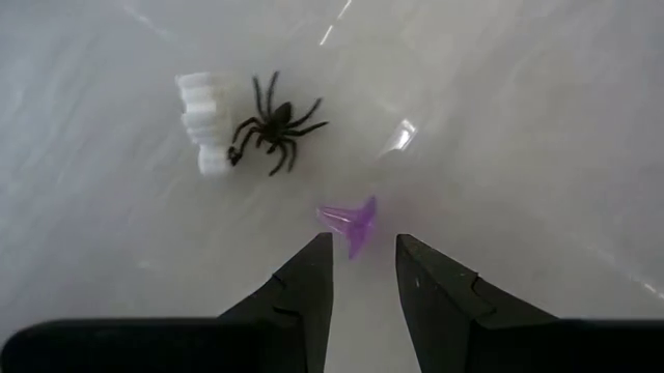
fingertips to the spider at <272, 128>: 0.053 m
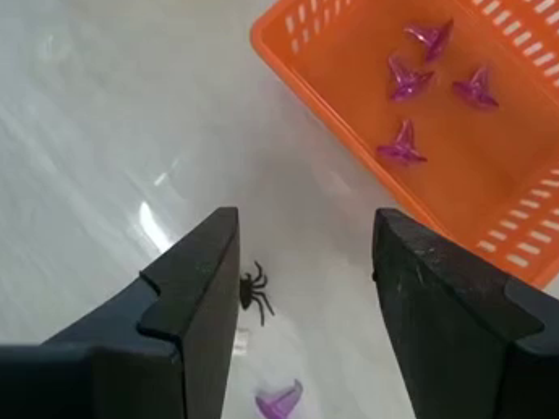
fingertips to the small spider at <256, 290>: 0.159 m
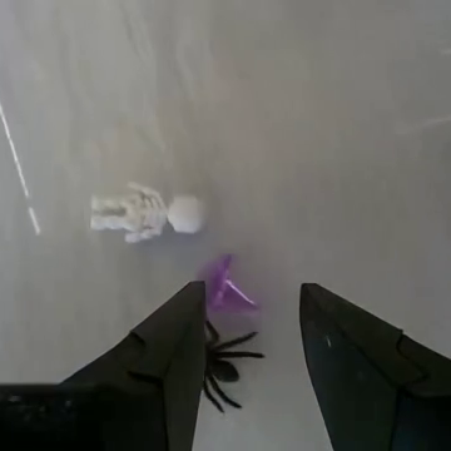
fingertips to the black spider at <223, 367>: 0.032 m
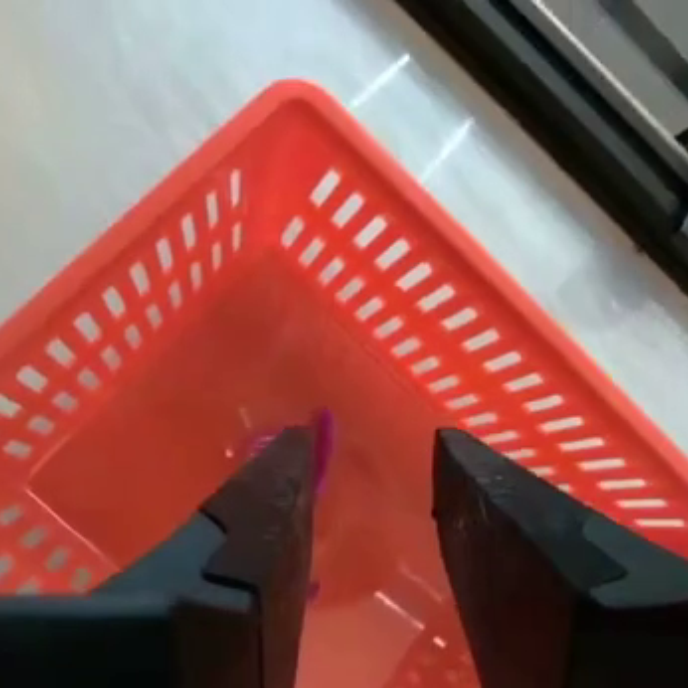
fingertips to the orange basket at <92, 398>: 0.081 m
